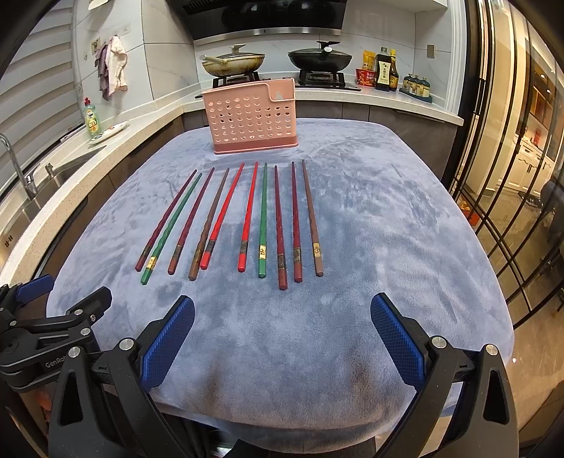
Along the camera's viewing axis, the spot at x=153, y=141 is 60 cm out.
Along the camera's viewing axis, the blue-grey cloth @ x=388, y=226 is 25 cm out.
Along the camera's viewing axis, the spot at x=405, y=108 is 71 cm out.
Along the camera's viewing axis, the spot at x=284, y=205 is 29 cm out.
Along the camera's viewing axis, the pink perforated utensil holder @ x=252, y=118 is 38 cm out.
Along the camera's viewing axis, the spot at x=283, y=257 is 23 cm out.
